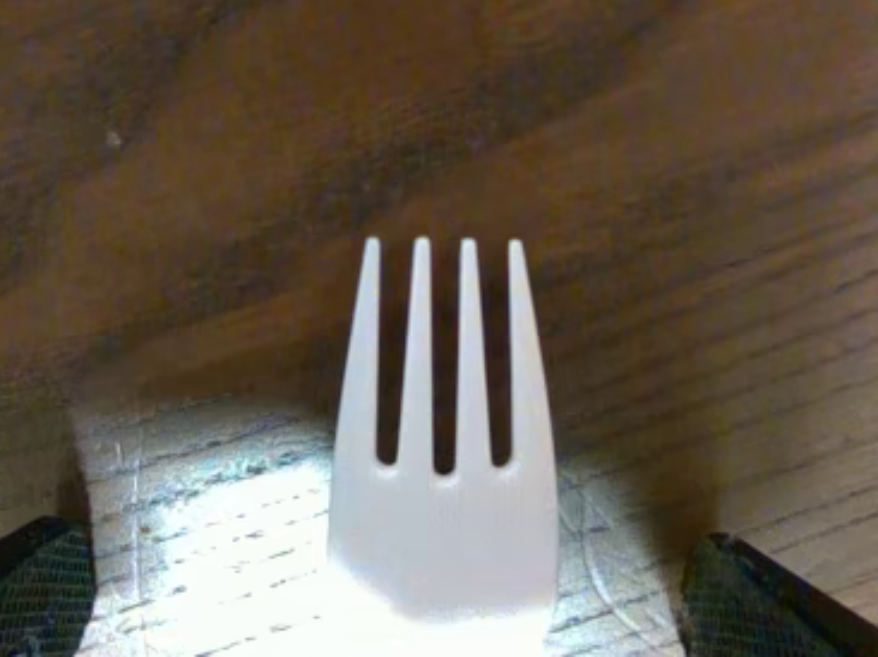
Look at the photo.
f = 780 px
Query: How far am I from the white fork at (444, 538), measured at the fingertips, in centimetres? Leave out the unit.
Result: 1.6
